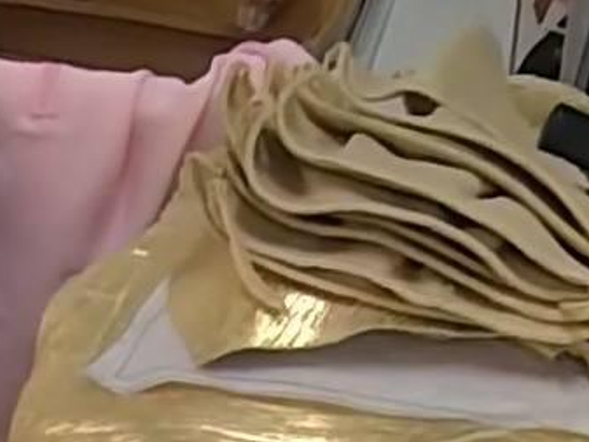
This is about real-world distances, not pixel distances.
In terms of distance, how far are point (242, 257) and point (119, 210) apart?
0.241 metres

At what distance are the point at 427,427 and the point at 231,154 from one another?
0.137 m

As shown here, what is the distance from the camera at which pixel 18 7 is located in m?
1.245

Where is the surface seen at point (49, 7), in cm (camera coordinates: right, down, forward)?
(-27.7, -23.9, 125.2)

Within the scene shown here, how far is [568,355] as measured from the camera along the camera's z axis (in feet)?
1.364

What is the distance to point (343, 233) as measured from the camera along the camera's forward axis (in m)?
0.412

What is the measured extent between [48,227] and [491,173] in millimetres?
312

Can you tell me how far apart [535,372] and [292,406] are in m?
0.097

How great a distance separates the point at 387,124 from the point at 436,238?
0.209 ft

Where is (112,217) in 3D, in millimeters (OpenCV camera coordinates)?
(-107, -1, 638)

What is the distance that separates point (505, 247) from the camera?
40.3 centimetres

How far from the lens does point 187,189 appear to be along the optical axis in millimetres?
556

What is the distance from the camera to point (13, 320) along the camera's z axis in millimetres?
702

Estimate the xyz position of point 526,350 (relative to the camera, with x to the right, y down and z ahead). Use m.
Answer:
(0.090, 0.050, 0.415)

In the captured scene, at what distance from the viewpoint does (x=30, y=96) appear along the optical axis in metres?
0.623

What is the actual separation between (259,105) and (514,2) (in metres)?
0.645

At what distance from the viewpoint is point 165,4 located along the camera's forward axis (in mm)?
1254

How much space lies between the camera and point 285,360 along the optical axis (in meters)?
0.398
